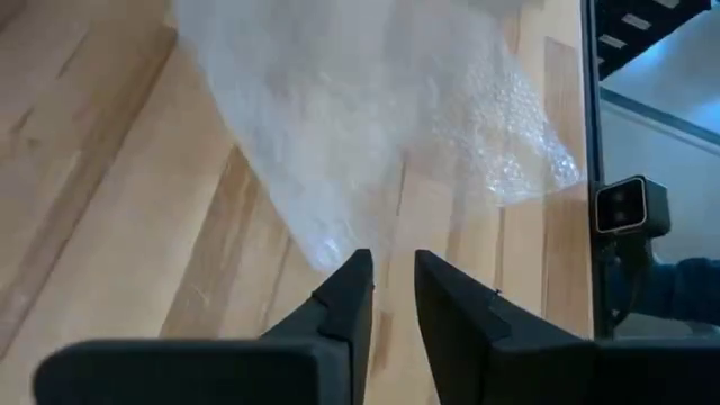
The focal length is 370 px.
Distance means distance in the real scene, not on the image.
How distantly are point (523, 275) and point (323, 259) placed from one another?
166mm

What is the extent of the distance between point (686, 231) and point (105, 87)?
192.3cm

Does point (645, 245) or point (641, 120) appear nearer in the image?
point (645, 245)

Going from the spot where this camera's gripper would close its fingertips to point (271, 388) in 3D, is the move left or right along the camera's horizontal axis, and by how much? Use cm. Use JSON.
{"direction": "left", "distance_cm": 1.9}

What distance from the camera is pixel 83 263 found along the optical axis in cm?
22.1

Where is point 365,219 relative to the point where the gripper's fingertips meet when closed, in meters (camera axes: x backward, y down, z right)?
(-0.168, -0.008, -0.008)

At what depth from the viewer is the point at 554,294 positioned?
30.0 cm

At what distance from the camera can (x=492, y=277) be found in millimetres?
290

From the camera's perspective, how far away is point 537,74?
1.246 feet

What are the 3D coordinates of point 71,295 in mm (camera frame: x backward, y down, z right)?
(-214, 53, -173)

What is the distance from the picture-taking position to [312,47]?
316 mm

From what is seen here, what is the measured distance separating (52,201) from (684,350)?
0.297 metres

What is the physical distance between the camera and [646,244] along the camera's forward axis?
28.7cm

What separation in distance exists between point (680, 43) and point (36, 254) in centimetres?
268.1

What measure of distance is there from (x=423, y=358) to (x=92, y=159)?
26.3 centimetres

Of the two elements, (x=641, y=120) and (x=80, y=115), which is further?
(x=641, y=120)

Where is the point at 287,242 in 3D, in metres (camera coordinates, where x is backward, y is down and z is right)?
(-0.257, 0.026, -0.053)

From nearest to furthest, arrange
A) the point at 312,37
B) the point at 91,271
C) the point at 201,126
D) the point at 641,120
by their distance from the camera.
the point at 91,271 → the point at 201,126 → the point at 312,37 → the point at 641,120

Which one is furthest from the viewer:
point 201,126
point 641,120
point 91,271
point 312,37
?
point 641,120

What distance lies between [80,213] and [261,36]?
0.628 ft

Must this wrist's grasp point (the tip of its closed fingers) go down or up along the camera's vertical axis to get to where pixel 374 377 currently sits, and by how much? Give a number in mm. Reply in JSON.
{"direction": "down", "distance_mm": 96}

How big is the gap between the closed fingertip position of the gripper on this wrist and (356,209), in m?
0.170

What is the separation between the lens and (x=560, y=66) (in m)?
0.393

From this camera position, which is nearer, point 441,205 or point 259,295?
point 259,295

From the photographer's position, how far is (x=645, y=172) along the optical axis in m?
1.510

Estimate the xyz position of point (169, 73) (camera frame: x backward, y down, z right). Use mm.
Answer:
(-274, -100, -147)

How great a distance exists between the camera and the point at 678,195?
1516mm
